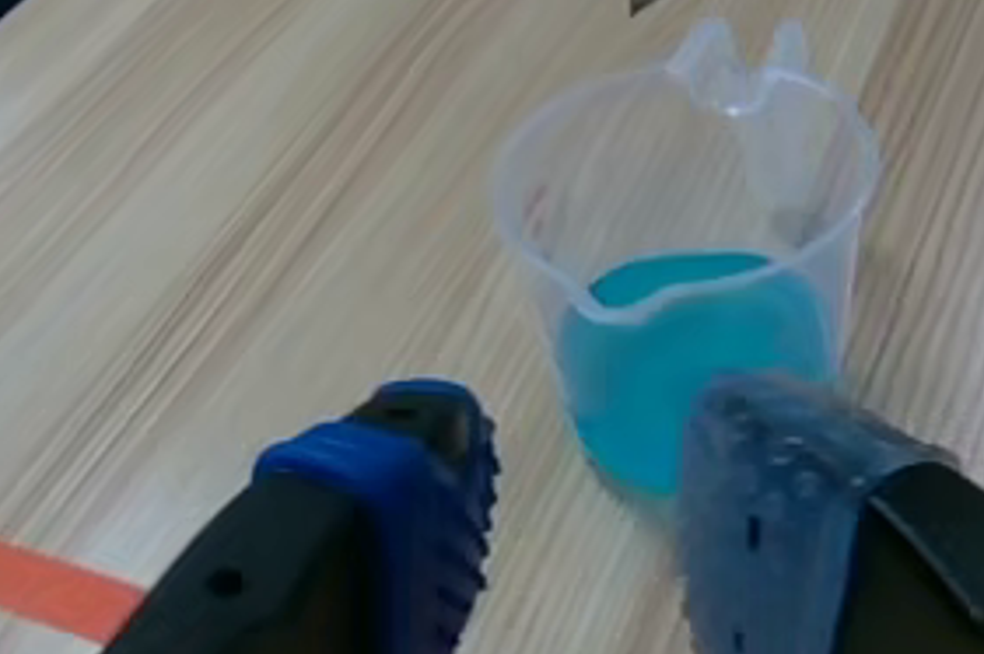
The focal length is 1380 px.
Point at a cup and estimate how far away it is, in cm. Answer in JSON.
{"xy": [681, 197], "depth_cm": 39.0}
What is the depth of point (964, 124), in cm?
46.2
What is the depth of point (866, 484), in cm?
11.7
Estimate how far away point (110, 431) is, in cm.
42.8
